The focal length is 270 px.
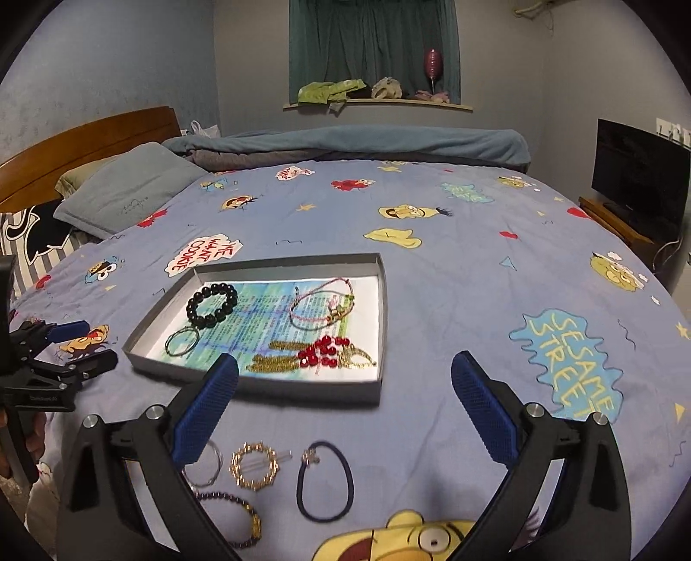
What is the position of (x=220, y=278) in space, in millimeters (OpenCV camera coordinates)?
(-187, -7, 380)

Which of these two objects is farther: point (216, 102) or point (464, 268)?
point (216, 102)

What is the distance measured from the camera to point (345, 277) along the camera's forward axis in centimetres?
35.2

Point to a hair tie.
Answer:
[325, 486]

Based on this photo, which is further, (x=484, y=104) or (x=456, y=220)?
(x=484, y=104)

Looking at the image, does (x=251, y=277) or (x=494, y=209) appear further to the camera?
(x=494, y=209)

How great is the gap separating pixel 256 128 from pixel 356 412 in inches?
98.66

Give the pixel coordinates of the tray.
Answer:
[380,302]

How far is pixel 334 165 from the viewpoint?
100.3 centimetres

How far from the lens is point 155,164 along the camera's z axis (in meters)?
0.90

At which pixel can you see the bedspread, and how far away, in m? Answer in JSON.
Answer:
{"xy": [454, 259], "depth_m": 0.373}

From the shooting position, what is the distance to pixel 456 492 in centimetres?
12.5

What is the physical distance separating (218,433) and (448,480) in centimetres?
18.4

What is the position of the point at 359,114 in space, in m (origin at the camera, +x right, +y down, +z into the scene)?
(0.143, -1.417, 1.900)

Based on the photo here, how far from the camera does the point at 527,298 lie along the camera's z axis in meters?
0.28

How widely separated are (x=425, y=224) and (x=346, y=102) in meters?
1.94

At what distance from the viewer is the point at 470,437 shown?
0.16 m

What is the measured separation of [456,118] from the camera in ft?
5.85

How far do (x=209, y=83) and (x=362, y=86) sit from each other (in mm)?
1362

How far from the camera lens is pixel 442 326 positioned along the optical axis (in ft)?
0.87

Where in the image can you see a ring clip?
(255, 465)
